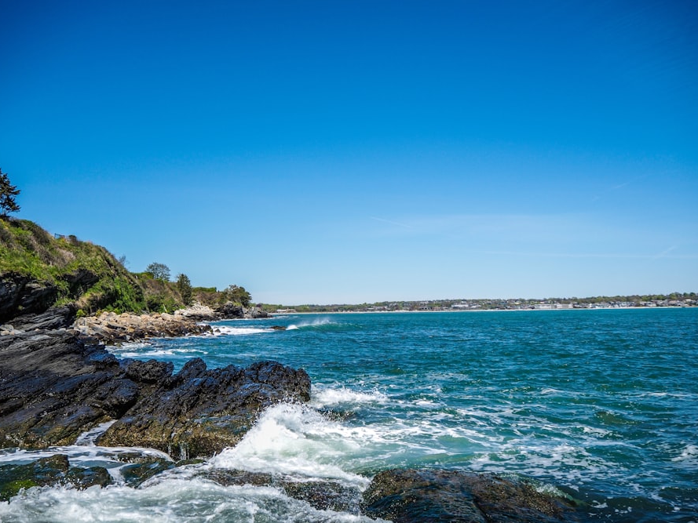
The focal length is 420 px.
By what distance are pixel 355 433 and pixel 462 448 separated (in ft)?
11.2

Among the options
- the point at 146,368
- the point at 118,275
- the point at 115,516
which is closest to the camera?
the point at 115,516

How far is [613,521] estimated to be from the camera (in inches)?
306

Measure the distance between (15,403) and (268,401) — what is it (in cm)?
870

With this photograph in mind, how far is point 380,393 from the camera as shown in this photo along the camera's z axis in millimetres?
19937

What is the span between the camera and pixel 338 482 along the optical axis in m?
9.24

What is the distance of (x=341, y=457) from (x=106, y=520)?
5.63 m

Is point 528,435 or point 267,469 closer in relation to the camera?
point 267,469

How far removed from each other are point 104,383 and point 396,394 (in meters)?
12.5

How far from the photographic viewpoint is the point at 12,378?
55.3ft

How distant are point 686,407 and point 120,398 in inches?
835

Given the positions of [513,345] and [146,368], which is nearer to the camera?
[146,368]

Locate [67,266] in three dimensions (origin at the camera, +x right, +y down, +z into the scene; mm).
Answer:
(-34233, 612, 50009)

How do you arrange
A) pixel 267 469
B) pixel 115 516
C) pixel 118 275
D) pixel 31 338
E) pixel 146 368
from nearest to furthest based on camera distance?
pixel 115 516 < pixel 267 469 < pixel 146 368 < pixel 31 338 < pixel 118 275

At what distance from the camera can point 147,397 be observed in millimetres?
14836

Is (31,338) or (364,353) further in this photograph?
(364,353)

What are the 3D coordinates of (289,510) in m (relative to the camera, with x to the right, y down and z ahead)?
(-1.13, 4.71, 7.83)

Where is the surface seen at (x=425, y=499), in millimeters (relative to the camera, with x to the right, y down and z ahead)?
(1452, 4502, 7867)

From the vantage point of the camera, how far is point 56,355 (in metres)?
21.1

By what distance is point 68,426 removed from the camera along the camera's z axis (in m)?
12.9

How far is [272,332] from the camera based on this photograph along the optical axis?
6846cm

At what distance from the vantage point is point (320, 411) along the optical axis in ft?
52.2

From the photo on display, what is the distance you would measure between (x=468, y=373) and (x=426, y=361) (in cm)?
650
